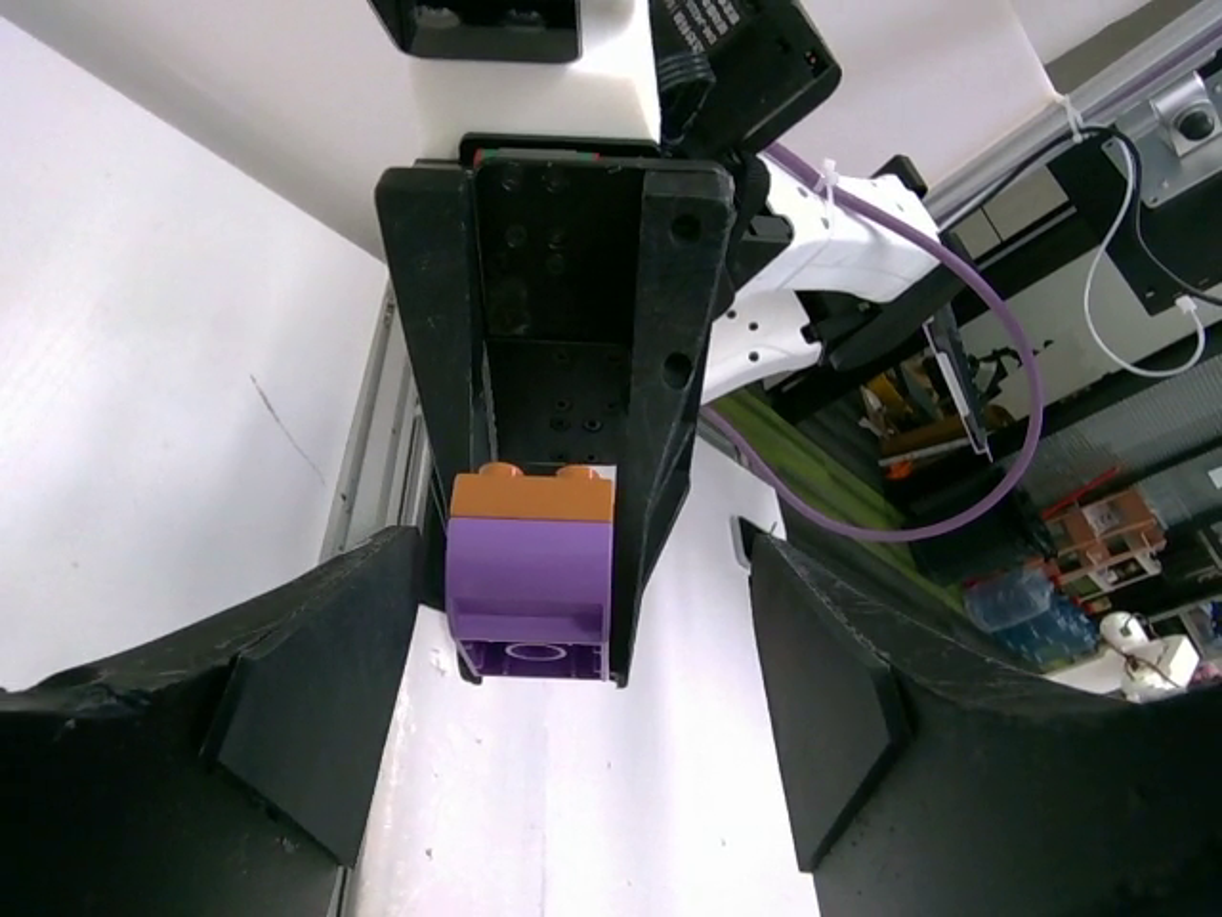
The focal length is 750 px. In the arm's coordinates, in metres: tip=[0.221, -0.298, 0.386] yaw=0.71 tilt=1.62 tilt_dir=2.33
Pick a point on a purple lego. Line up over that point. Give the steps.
Purple lego: pixel (531, 598)
Going straight down, the gripper lands at: (580, 549)
Gap right in the picture: about -0.004 m
Gap up in the picture: about -0.010 m
Picture right, in the arm's axes = (cos(yaw), sin(yaw)) = (cos(0.71), sin(0.71)) = (0.758, 0.652)
Picture up, in the arm's axes = (-sin(yaw), cos(yaw)) = (-0.652, 0.758)
Move = gap right * picture right + gap up * picture up = -0.004 * (0.758, 0.652) + (-0.010) * (-0.652, 0.758) = (0.003, -0.010) m
Target = tip + move = (0.221, -0.298) + (0.003, -0.010) = (0.224, -0.308) m
Distance to move = sqrt(0.003^2 + (-0.010)^2) = 0.010 m
Lined up to begin with (within 0.02 m)? 0.010 < 0.02, so yes
